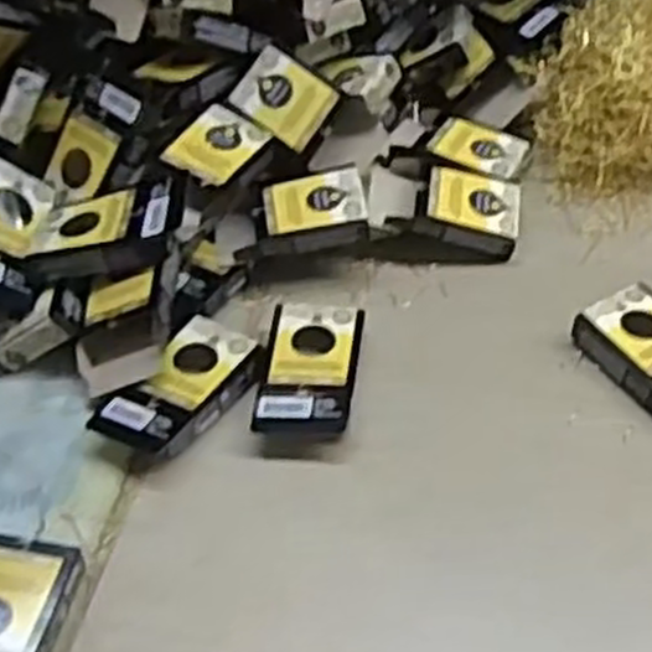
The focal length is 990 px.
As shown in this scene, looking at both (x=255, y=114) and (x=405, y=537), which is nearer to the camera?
(x=405, y=537)

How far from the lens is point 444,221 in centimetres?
64.2

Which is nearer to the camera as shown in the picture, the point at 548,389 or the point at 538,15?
the point at 548,389

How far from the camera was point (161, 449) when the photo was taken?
548mm

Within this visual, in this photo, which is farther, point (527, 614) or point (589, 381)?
point (589, 381)

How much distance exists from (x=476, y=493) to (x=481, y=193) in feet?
0.707

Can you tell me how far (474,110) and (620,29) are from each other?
0.119 meters

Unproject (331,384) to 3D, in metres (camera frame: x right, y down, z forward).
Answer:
(0.004, 0.034, 0.569)

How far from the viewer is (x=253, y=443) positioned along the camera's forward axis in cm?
56.7

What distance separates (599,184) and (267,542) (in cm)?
35.0

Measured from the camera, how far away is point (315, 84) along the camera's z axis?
0.674 metres

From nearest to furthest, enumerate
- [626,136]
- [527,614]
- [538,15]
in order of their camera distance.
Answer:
[527,614] → [626,136] → [538,15]

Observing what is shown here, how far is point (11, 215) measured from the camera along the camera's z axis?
0.660 meters

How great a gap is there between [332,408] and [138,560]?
0.430 ft

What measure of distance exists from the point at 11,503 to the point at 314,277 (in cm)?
23.9

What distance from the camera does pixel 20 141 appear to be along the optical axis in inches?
27.03

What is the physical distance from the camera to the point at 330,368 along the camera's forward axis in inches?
22.74

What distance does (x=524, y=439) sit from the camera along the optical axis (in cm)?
56.1

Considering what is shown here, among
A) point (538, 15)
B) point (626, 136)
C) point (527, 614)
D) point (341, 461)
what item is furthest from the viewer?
point (538, 15)

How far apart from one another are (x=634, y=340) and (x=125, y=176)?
1.071 ft

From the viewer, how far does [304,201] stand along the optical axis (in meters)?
0.645

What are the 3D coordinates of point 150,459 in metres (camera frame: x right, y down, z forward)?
(-0.096, 0.074, 0.558)

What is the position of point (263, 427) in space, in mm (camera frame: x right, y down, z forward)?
(-34, 57, 561)
